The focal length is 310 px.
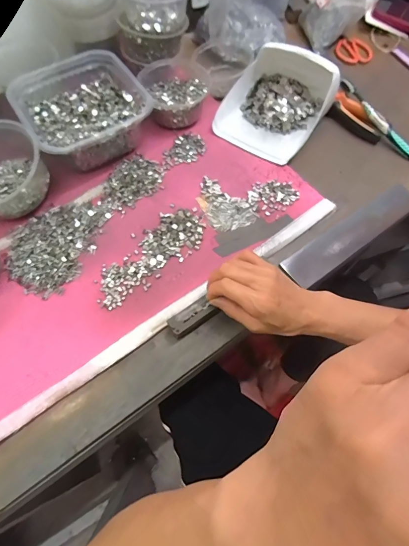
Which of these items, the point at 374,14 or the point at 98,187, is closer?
the point at 98,187

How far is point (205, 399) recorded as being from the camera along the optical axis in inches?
22.50

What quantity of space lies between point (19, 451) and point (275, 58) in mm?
663

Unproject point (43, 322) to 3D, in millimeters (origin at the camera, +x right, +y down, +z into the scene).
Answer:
(-199, 61, 387)

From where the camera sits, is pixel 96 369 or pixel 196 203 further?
pixel 196 203

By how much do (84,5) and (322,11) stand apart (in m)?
0.433

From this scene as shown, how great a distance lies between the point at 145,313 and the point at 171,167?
0.237 meters

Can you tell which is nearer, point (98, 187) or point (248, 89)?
point (98, 187)

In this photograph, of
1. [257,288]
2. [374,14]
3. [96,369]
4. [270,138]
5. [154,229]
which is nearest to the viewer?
[257,288]

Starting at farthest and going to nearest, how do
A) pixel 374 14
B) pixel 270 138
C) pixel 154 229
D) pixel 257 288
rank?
pixel 374 14
pixel 270 138
pixel 154 229
pixel 257 288

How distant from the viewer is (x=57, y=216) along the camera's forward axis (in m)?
0.431

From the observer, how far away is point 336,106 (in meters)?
0.540

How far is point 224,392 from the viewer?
595 mm

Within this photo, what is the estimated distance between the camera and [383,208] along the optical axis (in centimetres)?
47.1

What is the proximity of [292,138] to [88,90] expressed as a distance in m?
0.345

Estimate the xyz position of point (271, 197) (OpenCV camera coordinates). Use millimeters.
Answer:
(100, -112, 465)

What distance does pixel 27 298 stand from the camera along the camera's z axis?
39.7 cm

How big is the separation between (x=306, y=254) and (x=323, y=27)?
499mm

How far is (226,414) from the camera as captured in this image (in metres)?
0.564

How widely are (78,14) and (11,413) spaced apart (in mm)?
601

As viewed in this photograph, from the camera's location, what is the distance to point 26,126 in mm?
420

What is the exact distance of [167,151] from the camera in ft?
1.641

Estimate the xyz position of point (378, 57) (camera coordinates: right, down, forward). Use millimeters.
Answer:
(355, -438, 635)
